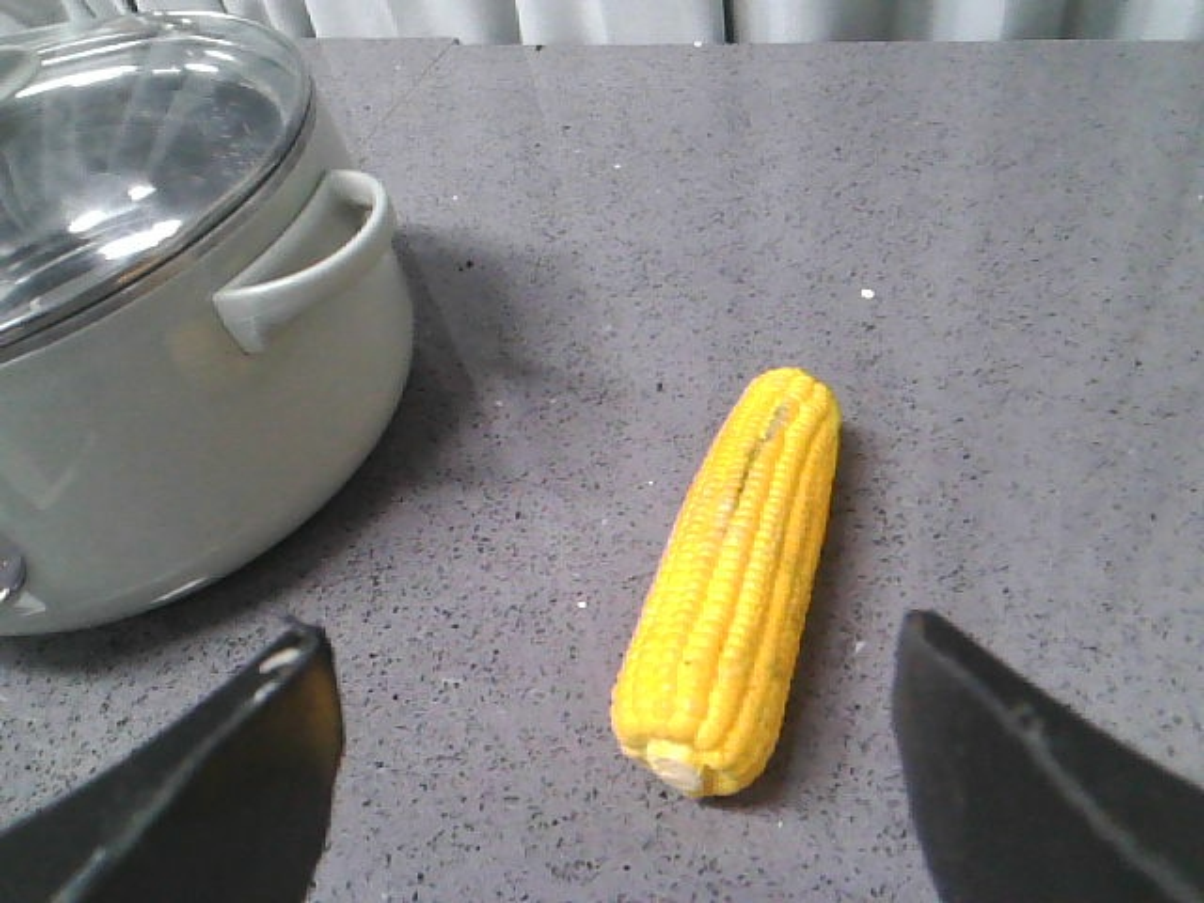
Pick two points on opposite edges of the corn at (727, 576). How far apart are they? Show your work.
Actual size: about 4.8 cm
Endpoints: (664, 553), (809, 606)
Apparent size = sqrt((809 - 664)^2 + (606 - 553)^2) = 154 px
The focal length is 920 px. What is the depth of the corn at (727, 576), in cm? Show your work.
Distance from the camera = focal length * actual size / apparent size = 920 * 4.8 / 154 = 28.7 cm
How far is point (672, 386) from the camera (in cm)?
40.6
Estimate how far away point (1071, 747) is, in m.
0.08
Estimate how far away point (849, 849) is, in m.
0.27
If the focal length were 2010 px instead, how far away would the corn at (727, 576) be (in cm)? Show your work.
Distance from the camera = focal length * actual size / apparent size = 2010 * 4.8 / 154 = 62.6 cm
